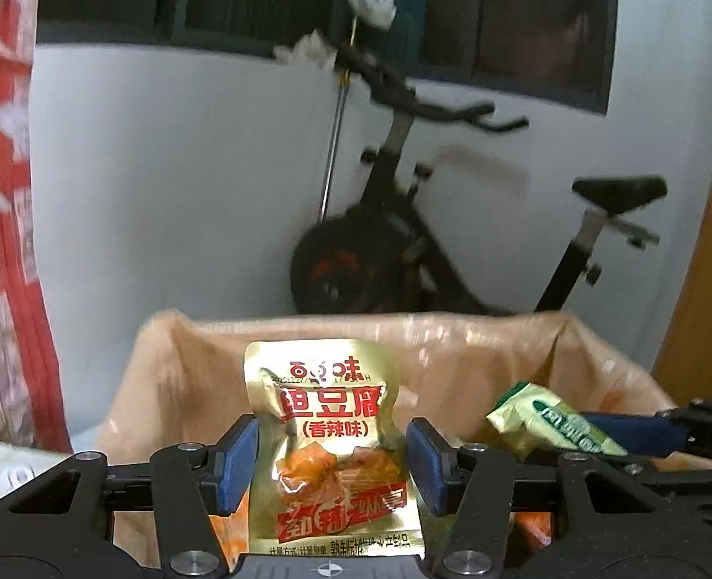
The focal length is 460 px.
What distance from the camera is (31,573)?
4.5 centimetres

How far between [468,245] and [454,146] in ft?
1.04

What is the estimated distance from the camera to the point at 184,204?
116.7cm

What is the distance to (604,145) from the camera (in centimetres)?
112.9

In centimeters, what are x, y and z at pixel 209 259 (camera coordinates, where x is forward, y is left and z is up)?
(129.3, 42.1, 8.8)

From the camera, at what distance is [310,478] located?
135mm

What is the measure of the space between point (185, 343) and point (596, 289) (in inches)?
48.97

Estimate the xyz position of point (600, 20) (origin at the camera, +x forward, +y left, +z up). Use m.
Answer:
(1.077, -0.739, 0.810)

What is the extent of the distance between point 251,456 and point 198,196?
1186 millimetres

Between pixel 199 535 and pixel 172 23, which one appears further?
pixel 172 23

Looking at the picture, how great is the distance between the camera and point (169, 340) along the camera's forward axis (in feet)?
0.82

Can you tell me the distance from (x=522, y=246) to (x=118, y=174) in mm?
1127

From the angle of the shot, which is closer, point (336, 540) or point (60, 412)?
point (336, 540)

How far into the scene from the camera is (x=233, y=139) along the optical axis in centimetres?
124.6

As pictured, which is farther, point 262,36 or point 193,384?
point 262,36

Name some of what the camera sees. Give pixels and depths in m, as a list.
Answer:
- brown cardboard box (166, 386): 0.227 m
- black exercise bike (401, 244): 1.262 m
- green packet (544, 424): 0.176 m
- gold snack packet (333, 449): 0.140 m

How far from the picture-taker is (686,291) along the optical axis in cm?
65.5

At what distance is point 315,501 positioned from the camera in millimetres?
133
